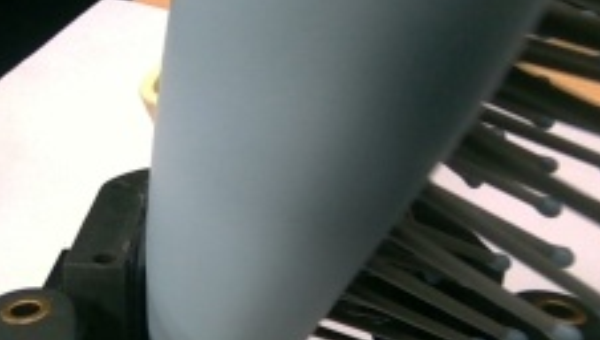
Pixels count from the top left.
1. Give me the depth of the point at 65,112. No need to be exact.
47 cm.
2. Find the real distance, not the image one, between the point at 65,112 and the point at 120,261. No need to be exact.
43 cm.
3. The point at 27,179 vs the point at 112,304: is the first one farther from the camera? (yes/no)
Yes.
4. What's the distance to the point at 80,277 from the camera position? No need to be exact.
7 cm.
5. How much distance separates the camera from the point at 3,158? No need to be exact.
44 cm.
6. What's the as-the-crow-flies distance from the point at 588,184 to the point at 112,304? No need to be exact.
31 cm.
